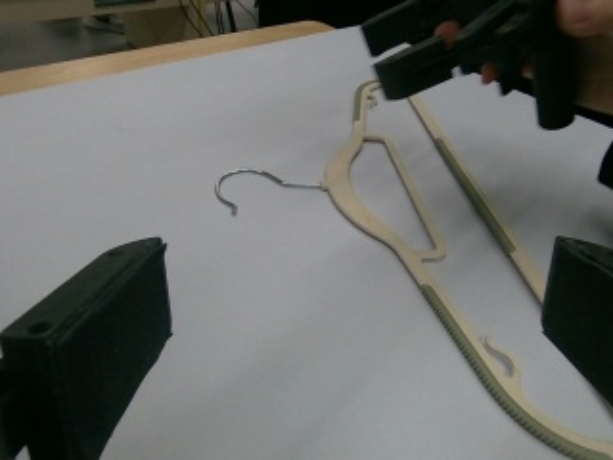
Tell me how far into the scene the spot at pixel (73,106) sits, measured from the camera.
About 0.36 meters

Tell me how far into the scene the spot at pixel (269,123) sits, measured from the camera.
About 0.38 meters

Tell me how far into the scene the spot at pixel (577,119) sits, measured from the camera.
About 0.47 meters

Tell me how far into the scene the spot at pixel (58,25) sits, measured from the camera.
About 2.00 meters

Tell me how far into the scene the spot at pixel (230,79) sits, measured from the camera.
About 0.43 meters

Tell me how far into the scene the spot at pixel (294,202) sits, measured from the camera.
About 0.30 meters

